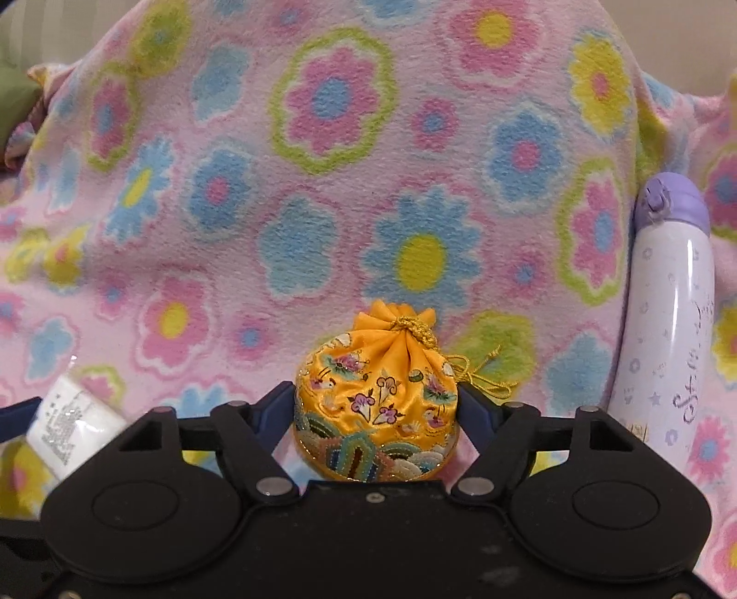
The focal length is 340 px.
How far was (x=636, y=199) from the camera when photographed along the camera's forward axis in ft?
0.549

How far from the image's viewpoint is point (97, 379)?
0.152 m

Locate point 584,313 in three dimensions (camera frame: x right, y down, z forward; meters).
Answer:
(0.113, 0.005, 0.163)

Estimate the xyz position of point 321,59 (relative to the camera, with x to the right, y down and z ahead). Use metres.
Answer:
(-0.030, -0.131, 0.149)

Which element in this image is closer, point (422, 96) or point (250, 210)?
point (422, 96)

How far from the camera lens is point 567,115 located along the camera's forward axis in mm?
139

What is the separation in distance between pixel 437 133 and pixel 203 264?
0.149 m

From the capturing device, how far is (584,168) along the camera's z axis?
0.481 ft

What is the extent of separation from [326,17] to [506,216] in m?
0.148

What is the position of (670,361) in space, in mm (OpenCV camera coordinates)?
(155, 31, 130)

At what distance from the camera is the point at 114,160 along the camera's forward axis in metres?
0.178

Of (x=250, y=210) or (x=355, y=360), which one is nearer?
(x=355, y=360)

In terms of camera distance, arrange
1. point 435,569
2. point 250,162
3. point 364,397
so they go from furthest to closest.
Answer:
point 250,162 → point 364,397 → point 435,569

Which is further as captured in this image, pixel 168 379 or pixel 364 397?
pixel 168 379

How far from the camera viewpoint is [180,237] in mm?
177

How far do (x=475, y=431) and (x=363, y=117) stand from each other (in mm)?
152

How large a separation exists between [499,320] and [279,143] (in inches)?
5.90

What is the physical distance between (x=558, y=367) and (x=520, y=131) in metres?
0.128

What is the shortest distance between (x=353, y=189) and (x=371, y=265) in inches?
1.61

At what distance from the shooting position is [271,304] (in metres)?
0.187

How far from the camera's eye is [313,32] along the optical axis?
0.143 meters

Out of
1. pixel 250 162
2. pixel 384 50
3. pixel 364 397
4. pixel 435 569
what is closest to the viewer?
pixel 435 569

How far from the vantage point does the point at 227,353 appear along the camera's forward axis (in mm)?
184
